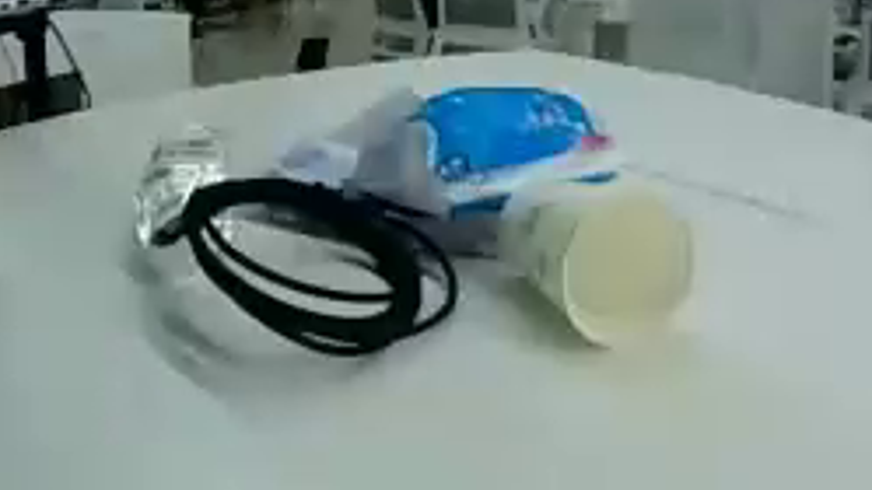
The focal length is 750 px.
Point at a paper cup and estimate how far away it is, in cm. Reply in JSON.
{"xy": [600, 250], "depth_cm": 32.5}
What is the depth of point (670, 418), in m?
0.297
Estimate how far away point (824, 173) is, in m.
0.698
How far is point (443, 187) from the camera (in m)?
0.397
